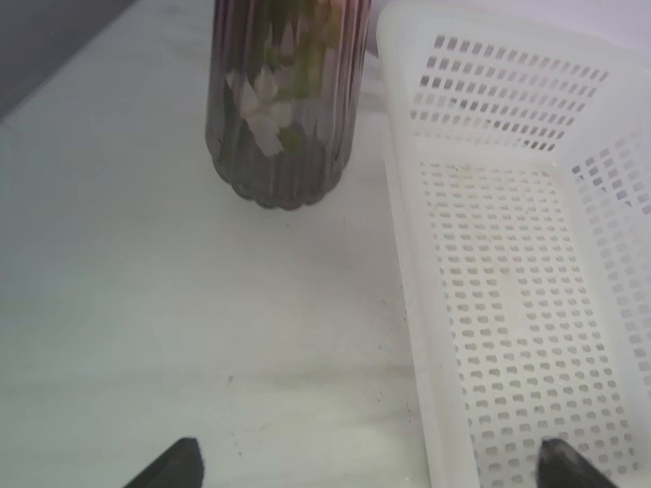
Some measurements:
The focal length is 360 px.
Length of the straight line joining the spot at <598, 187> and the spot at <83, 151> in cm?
Roughly 42.6 centimetres.
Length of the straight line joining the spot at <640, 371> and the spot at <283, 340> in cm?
Roughly 30.6 centimetres.
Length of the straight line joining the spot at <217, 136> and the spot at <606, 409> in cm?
Roughly 34.7 centimetres.
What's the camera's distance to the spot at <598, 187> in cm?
Roughly 31.3 centimetres.
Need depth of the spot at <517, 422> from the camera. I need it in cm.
Roughly 23.9 centimetres.
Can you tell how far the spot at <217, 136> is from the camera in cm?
Roughly 23.4 centimetres.
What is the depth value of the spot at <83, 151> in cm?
Roughly 26.9 centimetres.
